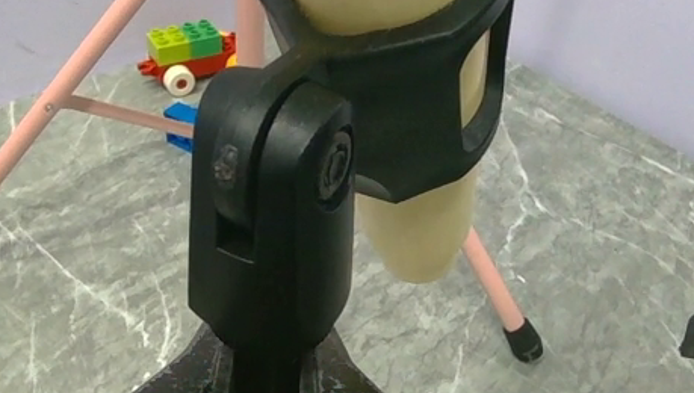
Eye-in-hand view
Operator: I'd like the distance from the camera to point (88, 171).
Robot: 0.527 m
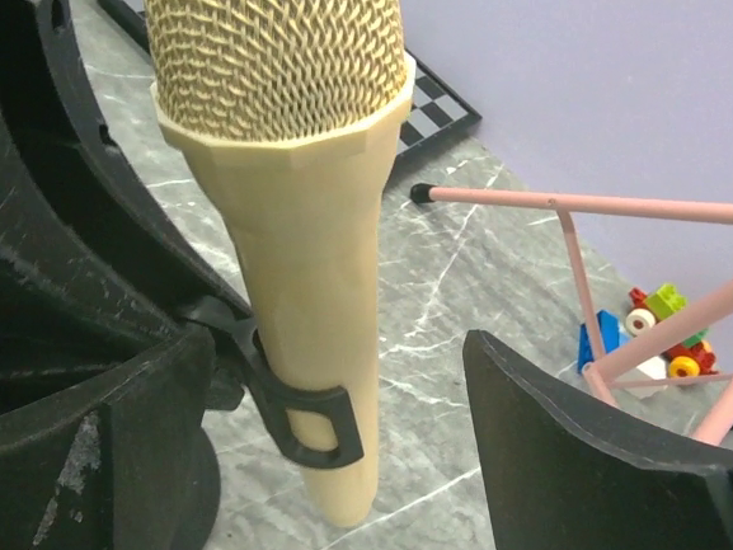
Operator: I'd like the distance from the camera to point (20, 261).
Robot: 0.104 m
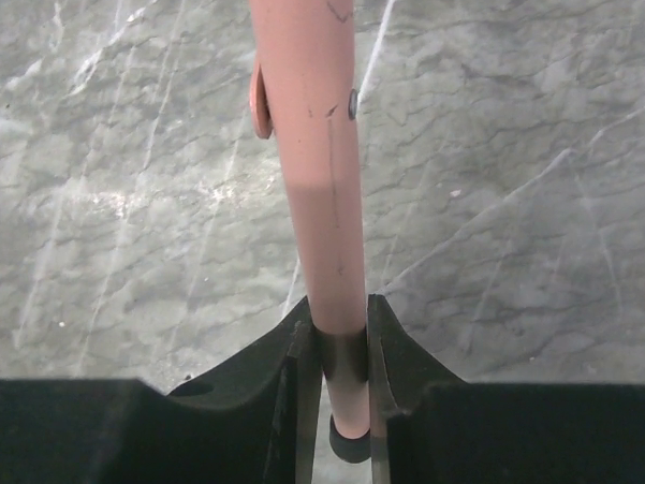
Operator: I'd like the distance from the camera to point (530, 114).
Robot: 0.175 m
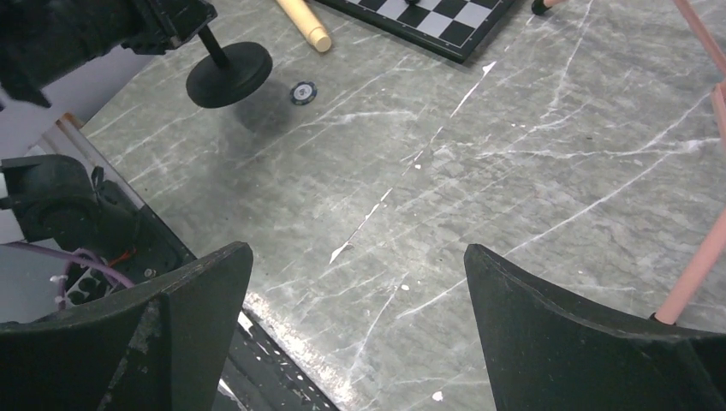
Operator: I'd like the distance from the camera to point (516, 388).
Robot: 0.097 m
